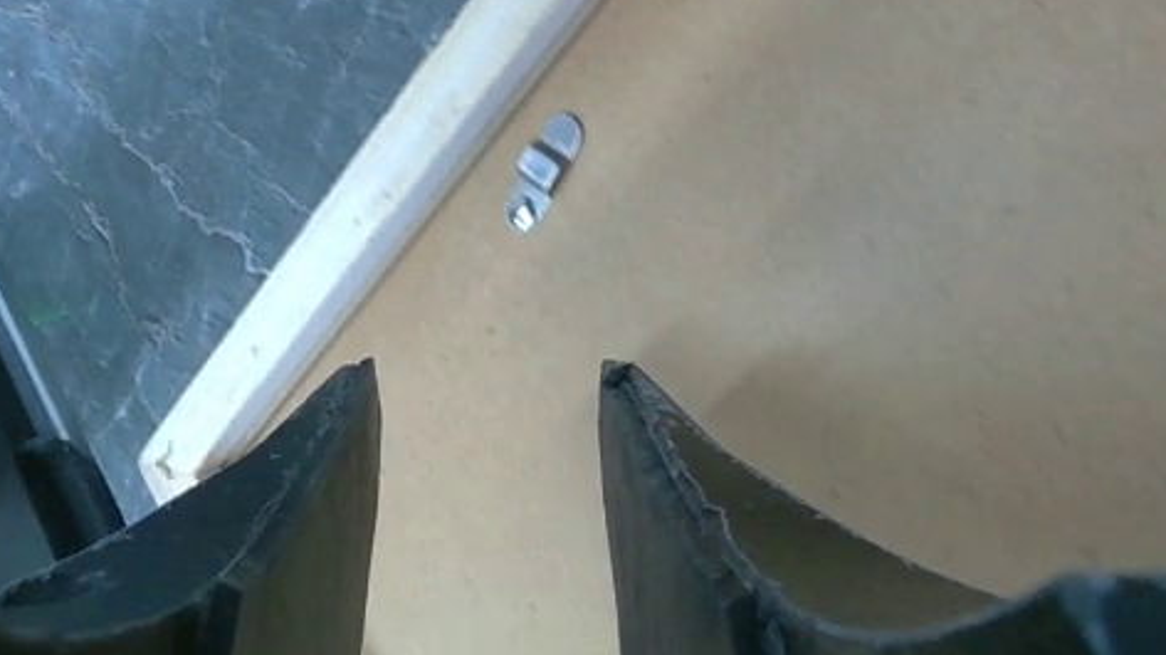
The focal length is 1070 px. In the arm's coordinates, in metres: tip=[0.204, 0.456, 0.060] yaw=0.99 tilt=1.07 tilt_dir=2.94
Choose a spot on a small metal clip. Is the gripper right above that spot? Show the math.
Small metal clip: at (544, 161)
Spot straight below the gripper: (621, 377)
Gap right in the image ≈ -0.012 m
Gap up in the image ≈ 0.037 m
Image right, in the arm's axes = (cos(yaw), sin(yaw)) = (cos(0.99), sin(0.99)) = (0.549, 0.836)
Image up, in the arm's axes = (-sin(yaw), cos(yaw)) = (-0.836, 0.549)
Move = gap right · image right + gap up · image up = -0.012 · (0.549, 0.836) + 0.037 · (-0.836, 0.549) = (-0.038, 0.010) m
Goal = tip + move = (0.204, 0.456) + (-0.038, 0.010) = (0.166, 0.466) m
Length of the move = √((-0.038)² + 0.010²) = 0.039 m
Lined up (within 0.02 m)? 0.039 ≥ 0.02, so no
